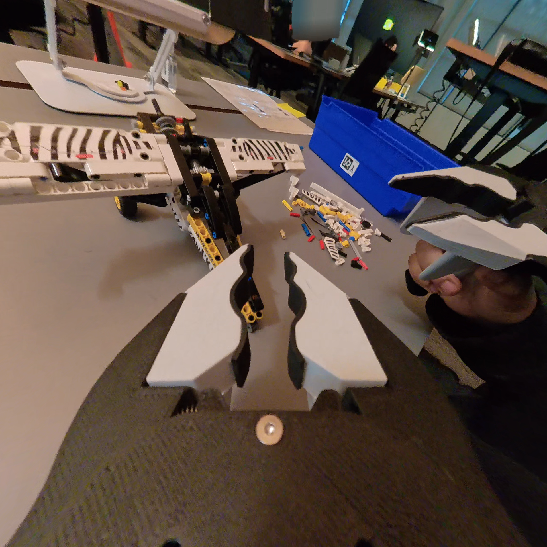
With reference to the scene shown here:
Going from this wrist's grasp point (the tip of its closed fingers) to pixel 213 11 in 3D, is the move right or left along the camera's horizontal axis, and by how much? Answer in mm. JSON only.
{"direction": "left", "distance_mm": 87}

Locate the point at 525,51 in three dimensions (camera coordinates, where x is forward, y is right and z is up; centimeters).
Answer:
(101.3, 111.0, 98.0)

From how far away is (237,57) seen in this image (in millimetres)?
4202

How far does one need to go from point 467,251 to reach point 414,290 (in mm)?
137

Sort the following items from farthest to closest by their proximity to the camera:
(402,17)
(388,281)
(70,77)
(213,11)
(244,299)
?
1. (402,17)
2. (70,77)
3. (213,11)
4. (388,281)
5. (244,299)

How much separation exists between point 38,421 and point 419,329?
33.5cm

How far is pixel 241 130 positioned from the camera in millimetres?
481

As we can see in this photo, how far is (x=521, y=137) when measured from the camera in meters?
1.122

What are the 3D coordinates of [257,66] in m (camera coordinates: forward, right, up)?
(2.118, -0.143, 1.907)

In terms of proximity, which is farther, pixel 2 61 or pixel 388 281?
pixel 2 61

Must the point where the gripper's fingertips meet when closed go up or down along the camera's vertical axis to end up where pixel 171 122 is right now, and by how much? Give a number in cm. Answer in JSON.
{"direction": "up", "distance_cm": 11.6}

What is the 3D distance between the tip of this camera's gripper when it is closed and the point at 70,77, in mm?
478

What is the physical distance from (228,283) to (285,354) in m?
0.118

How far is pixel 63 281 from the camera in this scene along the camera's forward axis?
173 millimetres

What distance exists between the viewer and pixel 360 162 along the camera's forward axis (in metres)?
0.456

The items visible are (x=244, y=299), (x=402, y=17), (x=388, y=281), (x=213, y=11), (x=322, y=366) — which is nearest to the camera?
(x=322, y=366)

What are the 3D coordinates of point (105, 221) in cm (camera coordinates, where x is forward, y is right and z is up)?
(22.1, -16.2, 5.0)

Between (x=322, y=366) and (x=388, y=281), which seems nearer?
(x=322, y=366)

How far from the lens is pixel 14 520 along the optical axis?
10.2cm

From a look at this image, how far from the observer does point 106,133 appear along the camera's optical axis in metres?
0.148

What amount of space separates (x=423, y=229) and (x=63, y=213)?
290mm

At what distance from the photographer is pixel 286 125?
604mm

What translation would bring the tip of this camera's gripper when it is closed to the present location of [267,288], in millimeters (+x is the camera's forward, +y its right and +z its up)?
(83, -6, -30)

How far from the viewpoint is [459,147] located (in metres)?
1.351

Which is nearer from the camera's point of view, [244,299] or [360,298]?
[244,299]

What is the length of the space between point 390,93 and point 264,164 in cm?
396.7

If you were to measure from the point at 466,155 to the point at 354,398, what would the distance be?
9.120 ft
